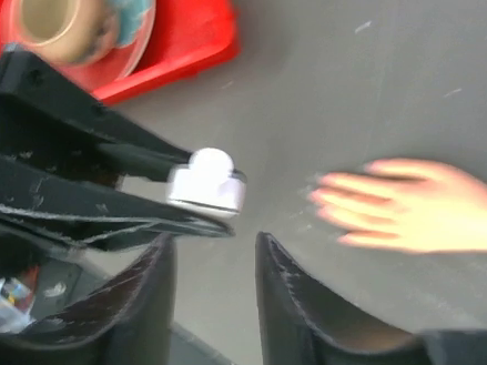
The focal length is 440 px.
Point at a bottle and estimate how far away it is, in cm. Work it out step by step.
Location: (212, 183)
Edge pixels: (172, 171), (244, 189)
Size in pixels = sqrt((244 - 172)^2 + (189 - 171)^2) = 74 px
Actual size: about 3.7 cm
Distance = focal length * actual size / size in pixels = 440 * 3.7 / 74 = 22.0 cm
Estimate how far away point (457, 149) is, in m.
0.427
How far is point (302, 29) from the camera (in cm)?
47.9
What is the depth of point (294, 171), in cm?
48.0
